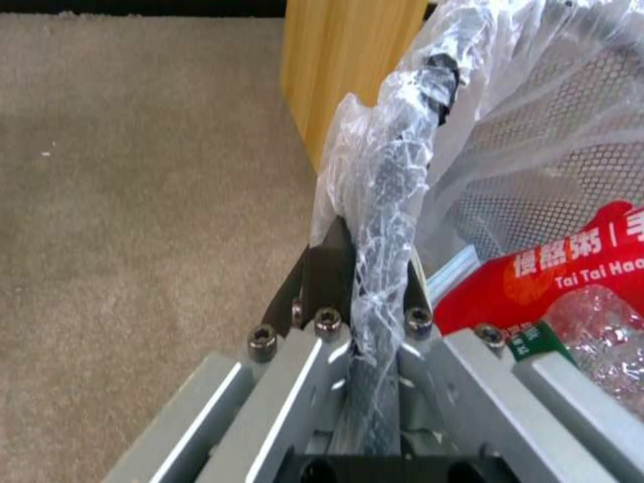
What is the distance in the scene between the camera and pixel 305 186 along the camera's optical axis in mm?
666

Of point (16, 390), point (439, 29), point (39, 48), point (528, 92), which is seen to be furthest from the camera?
point (39, 48)

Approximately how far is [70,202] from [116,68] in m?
0.298

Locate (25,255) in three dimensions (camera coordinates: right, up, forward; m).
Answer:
(-0.428, -0.014, 0.469)

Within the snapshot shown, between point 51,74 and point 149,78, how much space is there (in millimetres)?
179

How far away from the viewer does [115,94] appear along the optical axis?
2.180 feet

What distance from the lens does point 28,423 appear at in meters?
0.379

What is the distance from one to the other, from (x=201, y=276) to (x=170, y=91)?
0.371m

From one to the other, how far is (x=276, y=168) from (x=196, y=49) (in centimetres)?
35.4

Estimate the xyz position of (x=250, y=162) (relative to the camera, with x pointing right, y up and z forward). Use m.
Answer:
(-0.142, 0.121, 0.662)

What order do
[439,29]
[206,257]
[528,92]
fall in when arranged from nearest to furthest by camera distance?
1. [439,29]
2. [528,92]
3. [206,257]

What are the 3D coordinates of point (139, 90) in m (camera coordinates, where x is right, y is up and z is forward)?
(-0.384, 0.241, 0.688)

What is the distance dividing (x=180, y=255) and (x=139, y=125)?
25.8 cm

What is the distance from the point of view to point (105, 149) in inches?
23.38

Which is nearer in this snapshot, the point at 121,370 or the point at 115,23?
the point at 121,370

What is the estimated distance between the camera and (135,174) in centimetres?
58.3

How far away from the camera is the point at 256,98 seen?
30.15 inches

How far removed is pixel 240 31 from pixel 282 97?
0.761ft

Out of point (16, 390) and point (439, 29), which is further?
point (16, 390)

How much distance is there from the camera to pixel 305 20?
2.086ft

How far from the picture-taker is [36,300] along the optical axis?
1.454ft

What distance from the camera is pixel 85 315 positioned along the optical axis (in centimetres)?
44.9

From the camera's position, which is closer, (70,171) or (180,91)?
(70,171)
